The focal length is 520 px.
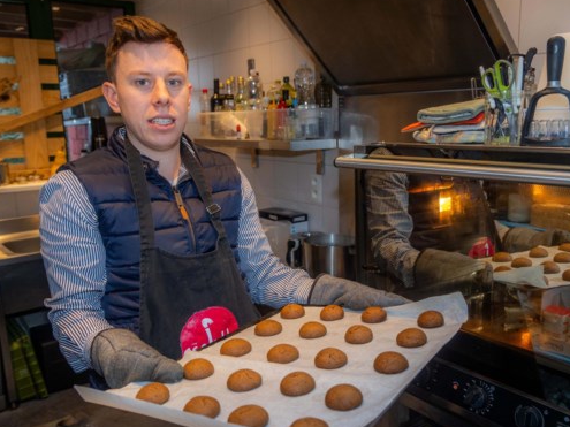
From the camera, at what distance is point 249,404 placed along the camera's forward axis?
0.90 metres

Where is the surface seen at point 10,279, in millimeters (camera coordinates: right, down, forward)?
(-1295, 312, 2493)

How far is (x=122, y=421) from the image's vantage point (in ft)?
2.46

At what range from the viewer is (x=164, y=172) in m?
1.24

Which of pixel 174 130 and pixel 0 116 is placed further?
pixel 0 116

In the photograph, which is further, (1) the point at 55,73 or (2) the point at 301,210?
(1) the point at 55,73

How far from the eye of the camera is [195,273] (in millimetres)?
1178

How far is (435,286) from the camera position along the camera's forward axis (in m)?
1.09

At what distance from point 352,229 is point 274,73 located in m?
0.89

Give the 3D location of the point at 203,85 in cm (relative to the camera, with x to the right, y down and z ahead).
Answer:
(-50, -77, 319)

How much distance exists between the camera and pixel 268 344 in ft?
3.63

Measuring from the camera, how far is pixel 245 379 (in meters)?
0.96

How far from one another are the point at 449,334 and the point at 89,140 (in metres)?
3.16

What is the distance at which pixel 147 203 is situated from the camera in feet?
3.80

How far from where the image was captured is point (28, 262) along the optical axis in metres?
2.53

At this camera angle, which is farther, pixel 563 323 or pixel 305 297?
pixel 305 297

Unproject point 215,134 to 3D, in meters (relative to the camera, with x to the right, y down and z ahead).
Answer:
(-0.36, -0.41, 2.72)

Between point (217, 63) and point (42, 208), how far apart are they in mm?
2048

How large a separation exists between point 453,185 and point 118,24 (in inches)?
32.2

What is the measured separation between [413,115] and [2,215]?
2.51m

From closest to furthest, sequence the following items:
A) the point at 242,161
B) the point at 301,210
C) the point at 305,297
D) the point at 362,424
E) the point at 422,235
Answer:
1. the point at 362,424
2. the point at 422,235
3. the point at 305,297
4. the point at 301,210
5. the point at 242,161

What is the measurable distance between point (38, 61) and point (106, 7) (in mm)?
657

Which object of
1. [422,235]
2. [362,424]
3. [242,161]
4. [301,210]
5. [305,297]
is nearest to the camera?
[362,424]
